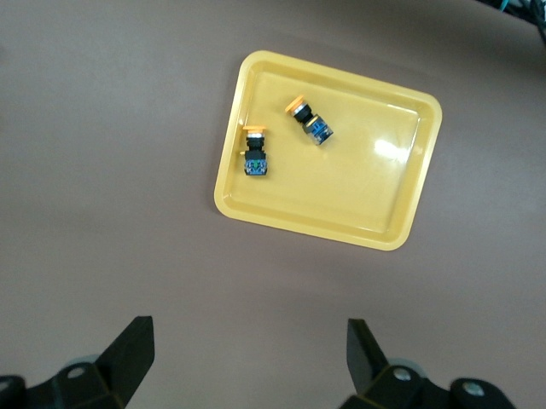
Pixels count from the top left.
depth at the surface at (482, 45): 54.4 cm.
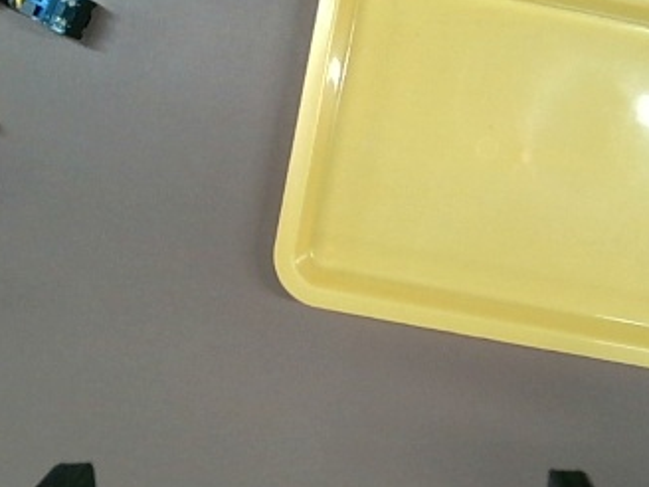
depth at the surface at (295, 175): 53.0 cm.
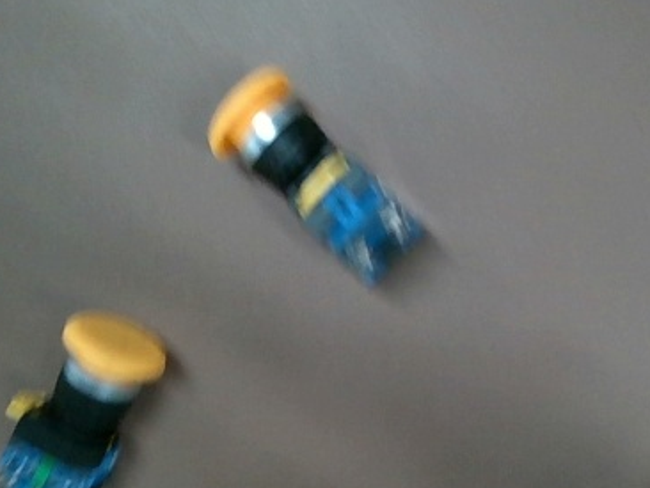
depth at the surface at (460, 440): 26.5 cm.
